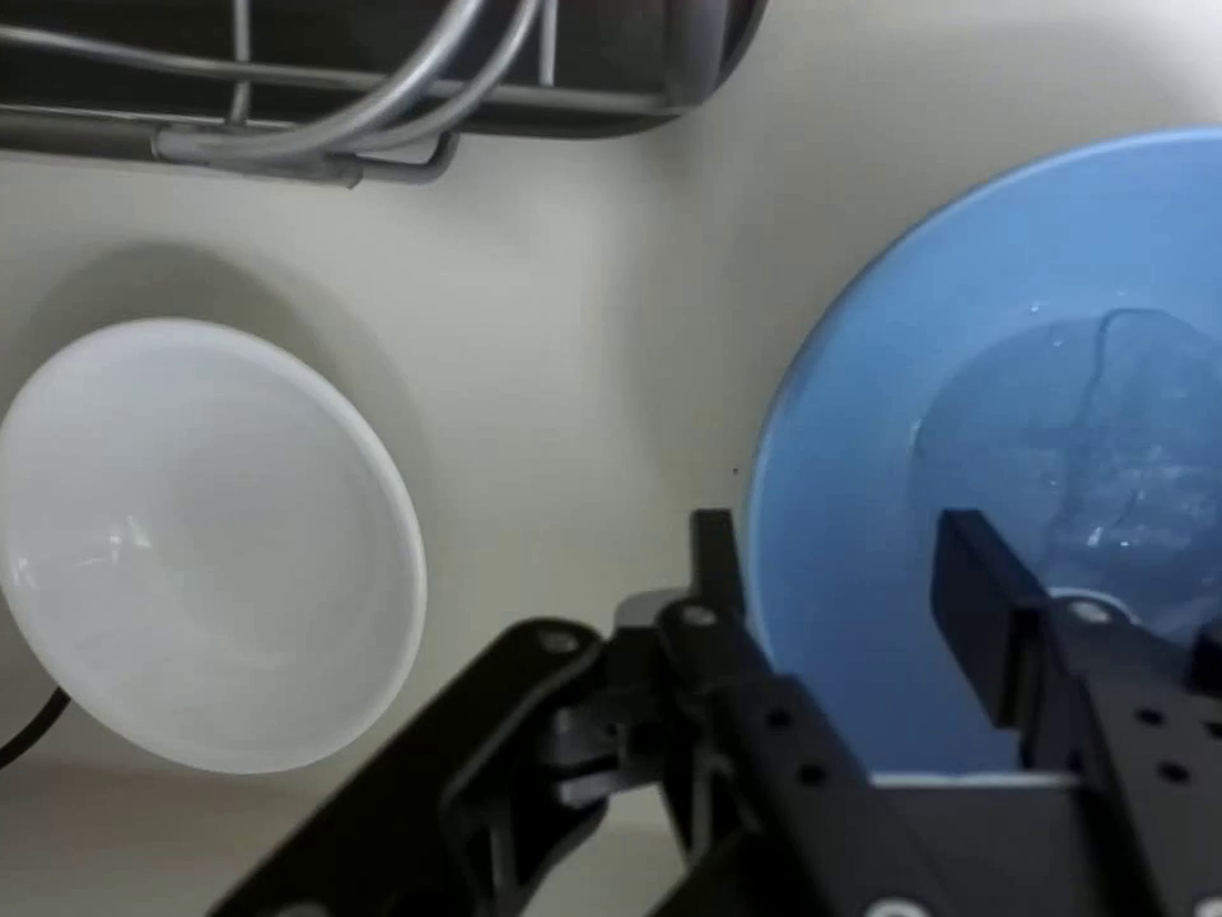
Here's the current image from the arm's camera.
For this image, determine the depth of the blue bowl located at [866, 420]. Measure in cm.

Somewhere near 21.9 centimetres.

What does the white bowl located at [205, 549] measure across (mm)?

Approximately 139 millimetres.

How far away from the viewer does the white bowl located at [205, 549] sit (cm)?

29.9 centimetres, roughly.

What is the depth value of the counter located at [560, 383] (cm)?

Approximately 27.1 centimetres.

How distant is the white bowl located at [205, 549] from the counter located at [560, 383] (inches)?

I get 5.1 inches.

